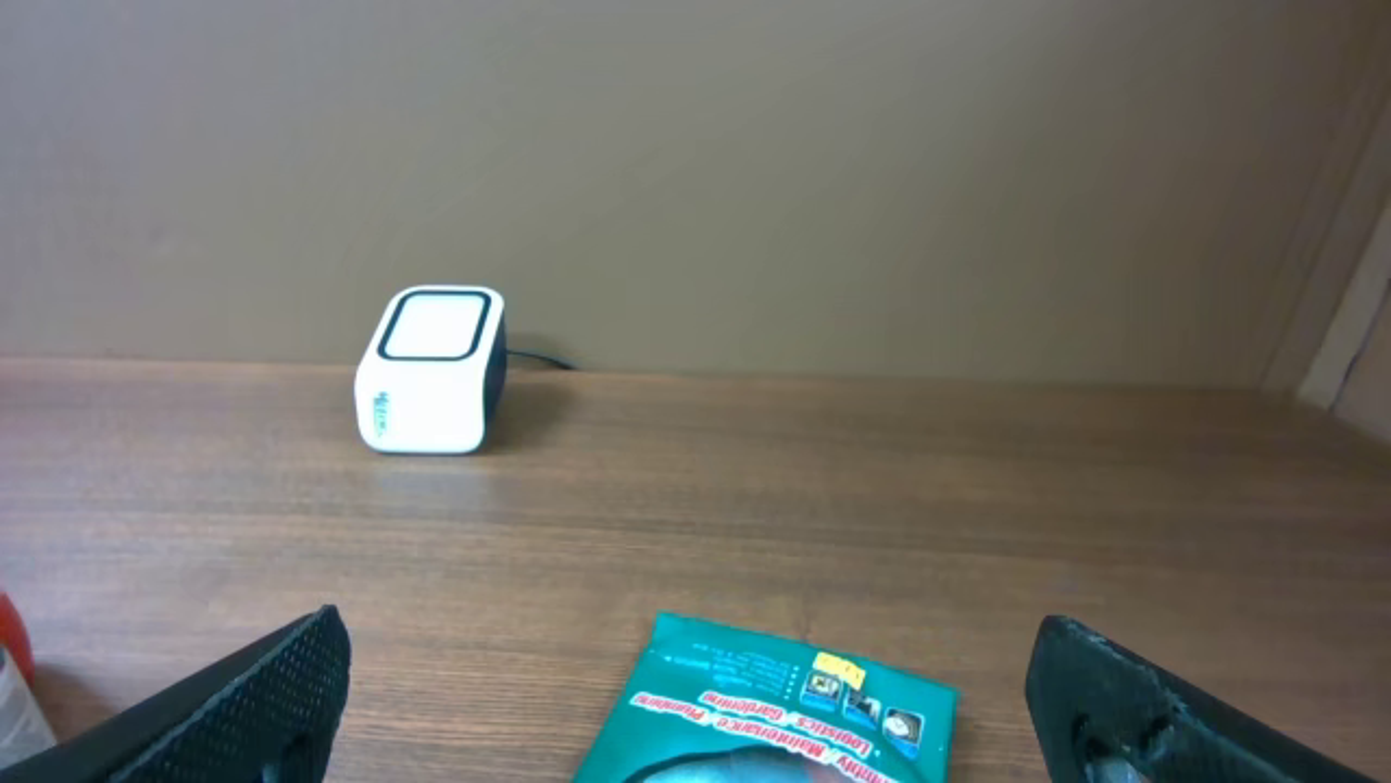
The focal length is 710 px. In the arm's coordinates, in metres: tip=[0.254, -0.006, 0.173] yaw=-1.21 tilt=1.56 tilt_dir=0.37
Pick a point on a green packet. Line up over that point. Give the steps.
Green packet: pixel (785, 707)
Where the gripper would land: below the picture
Error right in the picture ≈ 0.041 m
Error up in the picture ≈ 0.129 m
Picture right, in the arm's axes = (cos(yaw), sin(yaw)) = (cos(-1.21), sin(-1.21)) = (0.353, -0.936)
Picture up, in the arm's axes = (-sin(yaw), cos(yaw)) = (0.936, 0.353)
Move = error right × picture right + error up × picture up = 0.041 × (0.353, -0.936) + 0.129 × (0.936, 0.353) = (0.135, 0.007) m
Goal = tip + move = (0.254, -0.006) + (0.135, 0.007) = (0.389, 0.001) m
Distance to move = √(0.135² + 0.007²) = 0.135 m
Lined up before the move (within 0.02 m)? 0.135 ≥ 0.02, so no
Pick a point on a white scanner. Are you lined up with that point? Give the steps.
White scanner: pixel (431, 373)
Where the gripper would land: below the picture
Error right in the picture ≈ -0.178 m
Error up in the picture ≈ 0.370 m
Picture right, in the arm's axes = (cos(yaw), sin(yaw)) = (cos(-1.21), sin(-1.21)) = (0.353, -0.936)
Picture up, in the arm's axes = (-sin(yaw), cos(yaw)) = (0.936, 0.353)
Move = error right × picture right + error up × picture up = -0.178 × (0.353, -0.936) + 0.370 × (0.936, 0.353) = (0.283, 0.297) m
Goal = tip + move = (0.254, -0.006) + (0.283, 0.297) = (0.537, 0.291) m
Distance to move = √(0.283² + 0.297²) = 0.410 m
Lined up (within 0.02 m)? 0.410 ≥ 0.02, so no
